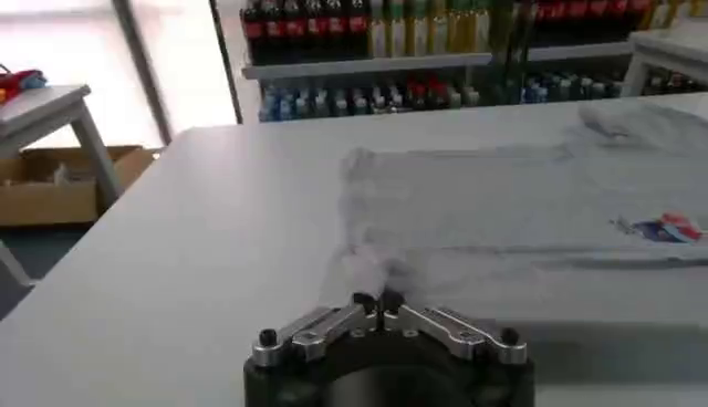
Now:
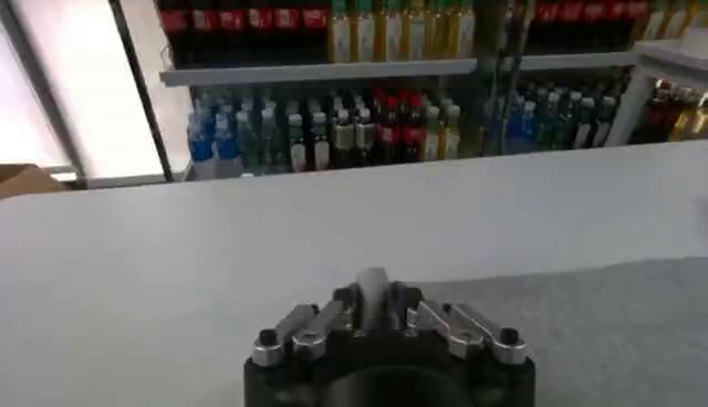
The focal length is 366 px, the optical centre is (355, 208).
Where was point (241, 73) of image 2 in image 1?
[301, 68]
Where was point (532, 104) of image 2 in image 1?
[545, 90]
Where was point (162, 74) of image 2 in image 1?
[243, 70]
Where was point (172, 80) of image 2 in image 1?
[250, 74]
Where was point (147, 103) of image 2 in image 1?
[233, 91]
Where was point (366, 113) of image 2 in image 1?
[399, 98]
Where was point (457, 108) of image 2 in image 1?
[476, 94]
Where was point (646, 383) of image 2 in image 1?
[475, 180]
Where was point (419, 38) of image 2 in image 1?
[442, 36]
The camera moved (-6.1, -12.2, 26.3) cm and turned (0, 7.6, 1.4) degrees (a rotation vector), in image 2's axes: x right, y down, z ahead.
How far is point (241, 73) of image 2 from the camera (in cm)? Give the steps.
Same point in image 1: (301, 68)
Lens distortion: small
Without the rotation = (301, 68) rotated by (0, -7.6, -1.4) degrees = (247, 66)
Disparity in y = 66 - 73 = -7 px, too small to triangulate
Estimated depth ≈ 97.2 cm
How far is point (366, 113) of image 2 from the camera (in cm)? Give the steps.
Same point in image 1: (399, 98)
Lens distortion: small
Without the rotation = (399, 98) rotated by (0, -7.6, -1.4) degrees = (348, 98)
Disparity in x = 348 - 366 = -18 px
Pixels from centre = 348 - 355 = -7 px
Depth = (focal length * move right - pixels from centre * move ahead) / disparity = (366 * (-6.1) - (-7) * 26.3) / (-18) = (-2232.6 - (-184.1)) / (-18) = -2048.5 / (-18) = 113.8 cm
